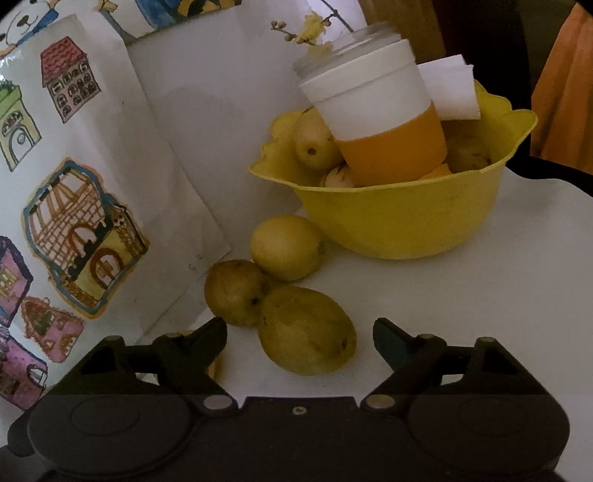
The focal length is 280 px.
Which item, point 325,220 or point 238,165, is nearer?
point 325,220

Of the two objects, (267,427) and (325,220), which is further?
(325,220)

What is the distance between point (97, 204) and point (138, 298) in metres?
0.082

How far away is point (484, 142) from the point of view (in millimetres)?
181

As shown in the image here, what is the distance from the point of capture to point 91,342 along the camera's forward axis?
6.53 inches

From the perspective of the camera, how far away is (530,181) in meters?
0.205

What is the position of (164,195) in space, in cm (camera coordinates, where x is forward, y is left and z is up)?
(19.4, 10.5, 4.6)

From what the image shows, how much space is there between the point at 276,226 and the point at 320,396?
129mm

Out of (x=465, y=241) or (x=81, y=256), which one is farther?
(x=465, y=241)

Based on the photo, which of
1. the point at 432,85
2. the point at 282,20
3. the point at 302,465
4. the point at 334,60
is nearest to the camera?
the point at 302,465

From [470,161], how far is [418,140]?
0.073 meters

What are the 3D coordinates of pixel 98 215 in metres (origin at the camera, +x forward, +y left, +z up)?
(0.158, 0.143, 0.028)

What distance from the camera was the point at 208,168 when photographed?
8.51 inches

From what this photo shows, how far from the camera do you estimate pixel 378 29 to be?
0.415ft

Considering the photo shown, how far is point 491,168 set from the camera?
109mm

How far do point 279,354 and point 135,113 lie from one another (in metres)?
0.194

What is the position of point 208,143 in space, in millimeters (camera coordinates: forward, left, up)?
(209, 76, 93)

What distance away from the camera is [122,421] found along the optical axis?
42 millimetres

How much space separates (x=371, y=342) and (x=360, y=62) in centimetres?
17.5

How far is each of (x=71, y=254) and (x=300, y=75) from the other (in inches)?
8.03

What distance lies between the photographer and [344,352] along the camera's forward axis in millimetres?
150

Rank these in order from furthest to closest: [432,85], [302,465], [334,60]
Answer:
[432,85] > [334,60] > [302,465]

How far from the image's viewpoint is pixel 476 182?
5.11 inches
